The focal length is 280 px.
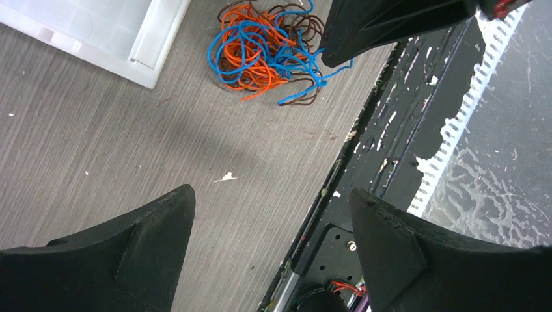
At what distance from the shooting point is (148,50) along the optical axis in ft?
0.709

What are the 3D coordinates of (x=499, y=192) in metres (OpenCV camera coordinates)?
(0.306, 0.048, 0.380)

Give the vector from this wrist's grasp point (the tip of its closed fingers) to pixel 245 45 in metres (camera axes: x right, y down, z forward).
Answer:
(-0.024, -0.113, 0.088)

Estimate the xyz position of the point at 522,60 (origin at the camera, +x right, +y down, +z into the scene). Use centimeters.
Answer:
(31.7, -12.6, 35.8)

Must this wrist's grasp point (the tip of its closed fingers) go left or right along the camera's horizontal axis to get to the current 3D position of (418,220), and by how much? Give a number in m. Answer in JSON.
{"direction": "right", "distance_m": 0.051}

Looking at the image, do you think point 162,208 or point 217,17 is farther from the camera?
point 217,17

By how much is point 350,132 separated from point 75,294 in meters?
0.290

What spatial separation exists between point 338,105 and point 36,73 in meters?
0.278

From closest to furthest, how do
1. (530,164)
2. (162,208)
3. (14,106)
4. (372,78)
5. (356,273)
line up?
1. (162,208)
2. (14,106)
3. (372,78)
4. (356,273)
5. (530,164)

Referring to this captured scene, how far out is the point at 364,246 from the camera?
12.2cm

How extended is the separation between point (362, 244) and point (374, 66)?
242 mm

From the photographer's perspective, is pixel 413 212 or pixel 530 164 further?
pixel 530 164

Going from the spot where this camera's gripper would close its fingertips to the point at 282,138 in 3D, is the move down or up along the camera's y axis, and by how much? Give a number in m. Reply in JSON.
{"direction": "up", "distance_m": 0.038}

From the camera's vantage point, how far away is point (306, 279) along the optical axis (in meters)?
0.320

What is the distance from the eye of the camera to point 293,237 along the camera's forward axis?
0.316 m

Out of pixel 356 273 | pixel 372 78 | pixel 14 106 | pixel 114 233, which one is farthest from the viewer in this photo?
pixel 356 273

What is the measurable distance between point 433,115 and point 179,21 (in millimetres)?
295

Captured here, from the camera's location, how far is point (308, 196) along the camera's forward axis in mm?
313

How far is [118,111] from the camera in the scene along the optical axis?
253 millimetres

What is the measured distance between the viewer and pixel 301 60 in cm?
26.1

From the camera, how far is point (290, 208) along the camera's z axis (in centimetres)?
31.0

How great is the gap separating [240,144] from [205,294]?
0.541 ft

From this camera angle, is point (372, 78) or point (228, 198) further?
point (372, 78)

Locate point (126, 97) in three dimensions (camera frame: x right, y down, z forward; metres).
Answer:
(-0.135, -0.055, 0.252)

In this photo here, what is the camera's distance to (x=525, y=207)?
397 millimetres

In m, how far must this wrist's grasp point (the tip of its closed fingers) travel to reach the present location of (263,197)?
0.153

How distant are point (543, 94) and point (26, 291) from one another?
53.1 centimetres
